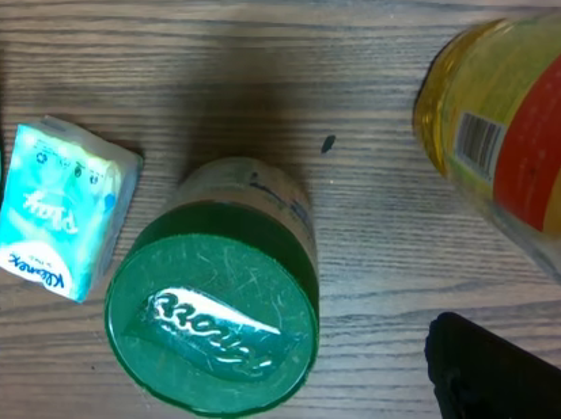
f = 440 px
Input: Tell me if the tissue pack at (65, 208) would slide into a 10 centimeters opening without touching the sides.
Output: Yes.
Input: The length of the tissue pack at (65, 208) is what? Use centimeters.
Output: 7.6 centimeters.
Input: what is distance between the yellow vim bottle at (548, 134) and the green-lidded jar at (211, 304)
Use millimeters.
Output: 92 millimeters.
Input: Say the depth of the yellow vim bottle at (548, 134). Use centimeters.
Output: 9.4 centimeters.
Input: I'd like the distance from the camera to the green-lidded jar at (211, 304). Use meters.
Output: 0.126 meters.
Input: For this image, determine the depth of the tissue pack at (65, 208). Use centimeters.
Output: 19.3 centimeters.
